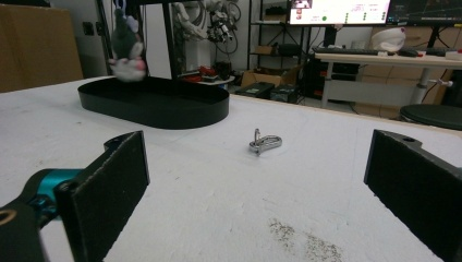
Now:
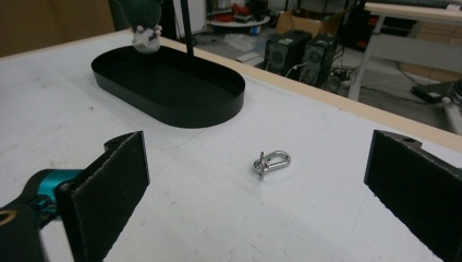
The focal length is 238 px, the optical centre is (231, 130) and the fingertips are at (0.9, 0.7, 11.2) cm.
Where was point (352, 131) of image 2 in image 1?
[330, 121]
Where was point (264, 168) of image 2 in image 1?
[260, 145]
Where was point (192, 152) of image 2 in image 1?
[188, 144]
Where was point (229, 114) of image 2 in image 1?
[217, 116]
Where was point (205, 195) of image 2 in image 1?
[208, 170]
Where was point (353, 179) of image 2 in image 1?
[341, 149]
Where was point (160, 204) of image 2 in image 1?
[164, 180]
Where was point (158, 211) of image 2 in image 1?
[163, 184]
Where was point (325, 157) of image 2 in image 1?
[312, 138]
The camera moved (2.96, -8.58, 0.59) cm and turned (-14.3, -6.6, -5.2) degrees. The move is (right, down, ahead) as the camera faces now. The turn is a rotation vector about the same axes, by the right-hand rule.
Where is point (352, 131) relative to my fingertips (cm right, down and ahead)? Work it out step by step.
Same point in image 1: (330, 121)
Lens distortion: small
Without the rotation = (330, 121) rotated by (14.3, 6.6, 5.2) degrees = (372, 69)
Shift in y = 69 - 131 = -62 px
Pixels from centre = 69 - 130 = -61 px
Depth = (focal length * move down - pixels from centre * move ahead) / shift = (238 * (-8.58) - (-61) * 0.59) / (-62) = (-2042.04 - (-35.99)) / (-62) = -2006.05 / (-62) = 32.4 cm
Right of the camera ~ 16.7 cm
Down from the camera ~ 0.1 cm
Offset = (right, down, depth) - fingertips = (16.7, 0.1, 32.4) - (0.9, 0.7, 11.2) = (15.8, -0.6, 21.2) cm
Is that point where the fingertips would close? no
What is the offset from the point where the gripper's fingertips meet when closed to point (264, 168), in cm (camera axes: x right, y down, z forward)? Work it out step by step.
Same point in image 1: (260, 145)
Lens distortion: small
Without the rotation = (260, 145) rotated by (14.3, 6.6, 5.2) degrees = (290, 89)
Shift in y = 89 - 168 = -79 px
Pixels from centre = 89 - 130 = -41 px
Depth = (focal length * move down - pixels from centre * move ahead) / shift = (238 * (-8.58) - (-41) * 0.59) / (-79) = (-2042.04 - (-24.19)) / (-79) = -2017.85 / (-79) = 25.5 cm
Right of the camera = (x - centre x) * depth / focal length = (264 - 231) * 25.5 / 238 = 3.5 cm
Down from the camera = (y - centre y) * depth / focal length = (168 - 130) * 25.5 / 238 = 4.1 cm
Offset = (right, down, depth) - fingertips = (3.5, 4.1, 25.5) - (0.9, 0.7, 11.2) = (2.6, 3.4, 14.3) cm
Is that point where the fingertips would close? no
